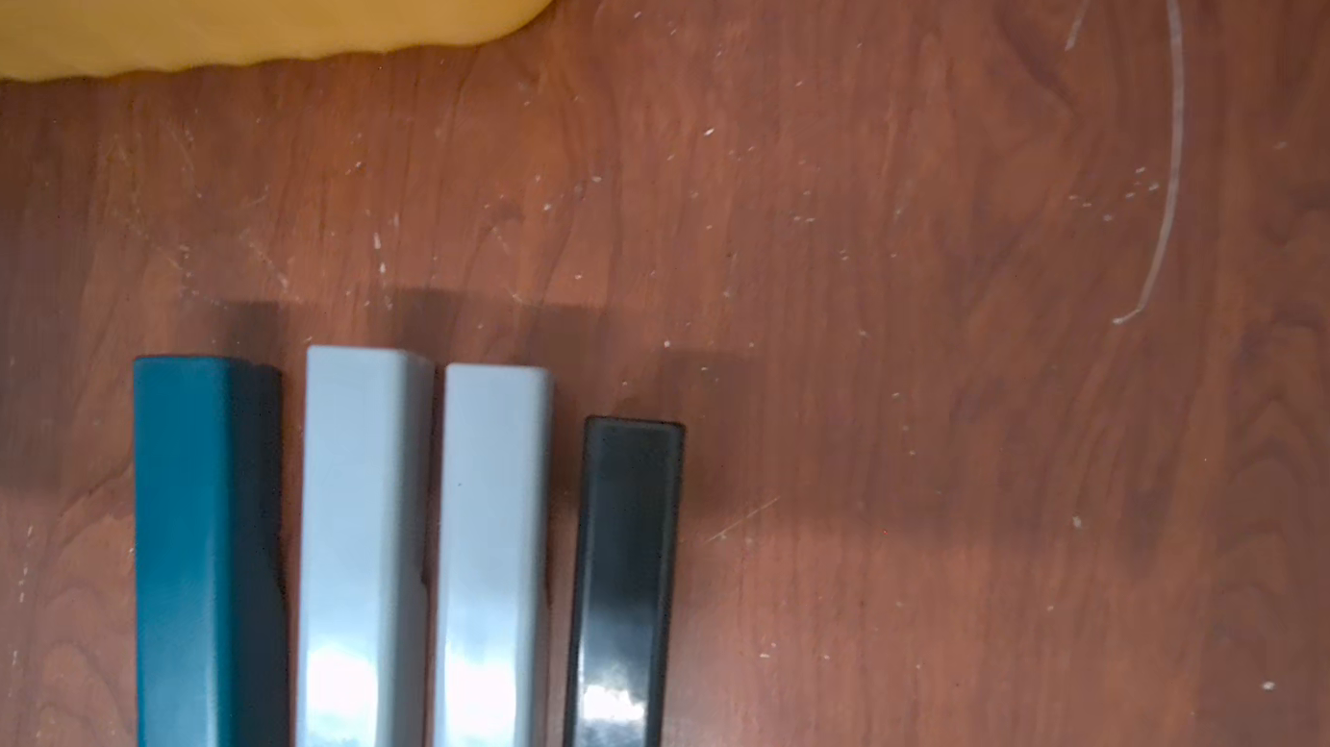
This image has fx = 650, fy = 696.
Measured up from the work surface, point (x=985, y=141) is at 0.0 centimetres.
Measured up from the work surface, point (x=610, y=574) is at 3.6 centimetres.
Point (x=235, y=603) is 2.3 centimetres above the work surface.
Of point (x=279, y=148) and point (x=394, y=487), point (x=394, y=487) is higher.
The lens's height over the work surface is 20.2 centimetres.
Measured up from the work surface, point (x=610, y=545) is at 3.7 centimetres.
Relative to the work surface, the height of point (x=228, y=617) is 2.5 centimetres.
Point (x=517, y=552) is 3.6 centimetres above the work surface.
